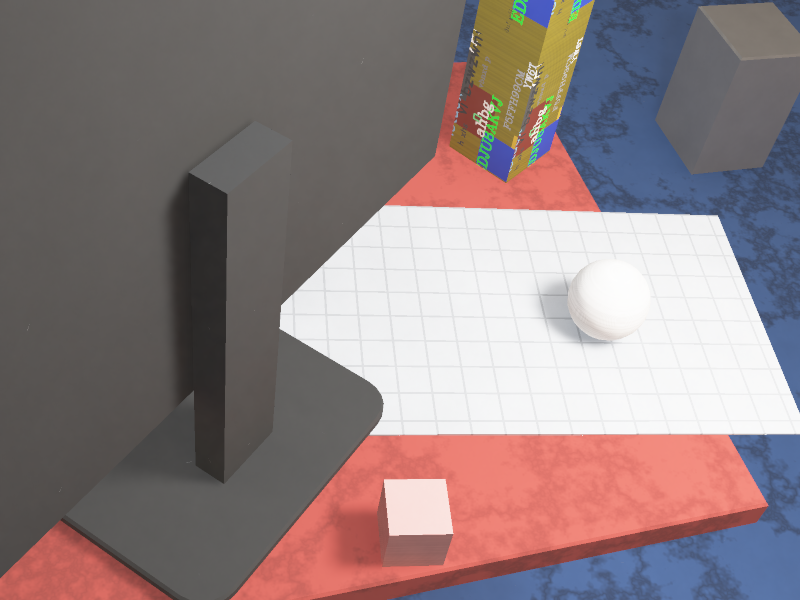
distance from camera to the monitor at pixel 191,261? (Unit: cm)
59.2cm

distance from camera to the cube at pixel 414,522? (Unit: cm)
70.0cm

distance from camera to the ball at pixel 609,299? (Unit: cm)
83.7cm

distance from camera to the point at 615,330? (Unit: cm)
84.7cm

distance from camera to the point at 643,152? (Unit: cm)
233.9cm

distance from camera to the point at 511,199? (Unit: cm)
99.0cm

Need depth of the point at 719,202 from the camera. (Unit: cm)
225.8cm

